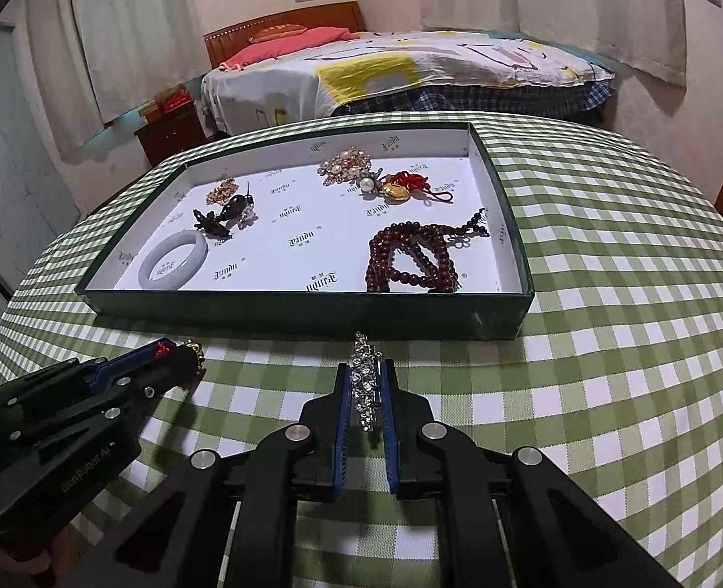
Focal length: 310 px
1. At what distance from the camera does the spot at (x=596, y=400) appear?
About 10.8 cm.
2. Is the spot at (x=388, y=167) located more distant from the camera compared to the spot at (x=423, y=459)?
Yes.
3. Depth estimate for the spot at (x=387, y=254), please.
About 17.7 cm.
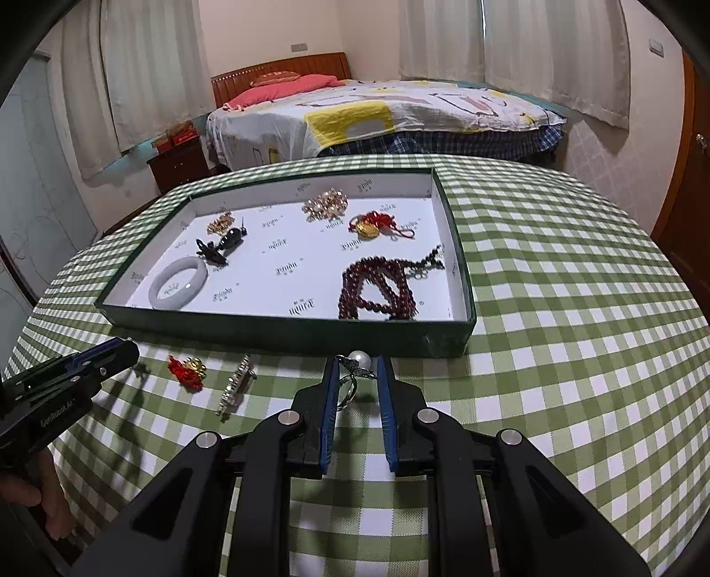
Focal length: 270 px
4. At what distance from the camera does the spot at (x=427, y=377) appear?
About 14.7 cm.
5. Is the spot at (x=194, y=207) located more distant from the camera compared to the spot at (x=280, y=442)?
Yes.
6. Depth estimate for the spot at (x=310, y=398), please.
About 9.1 cm.
